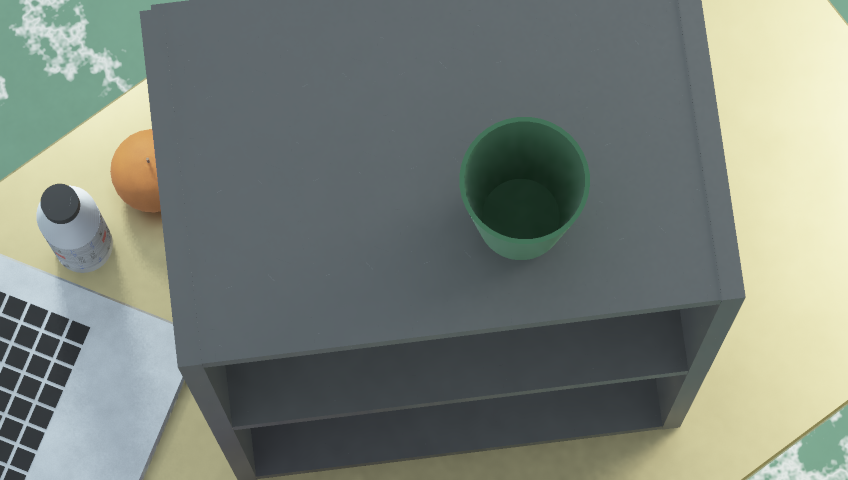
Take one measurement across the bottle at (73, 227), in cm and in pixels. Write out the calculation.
Real size ≈ 4.9 cm
Opposite edges: (48, 243), (99, 211)
Size in the image = √((99 − 48)² + (243 − 211)²) = 60 px
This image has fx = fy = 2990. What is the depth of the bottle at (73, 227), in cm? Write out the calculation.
Depth = focal length × real size / size in the image = 2990 × 4.9 / 60 = 244.2 cm
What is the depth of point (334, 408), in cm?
218.2
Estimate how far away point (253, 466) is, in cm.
242.5
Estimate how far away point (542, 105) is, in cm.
194.7
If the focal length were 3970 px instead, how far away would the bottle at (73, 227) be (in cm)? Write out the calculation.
Depth = focal length × real size / size in the image = 3970 × 4.9 / 60 = 324.2 cm
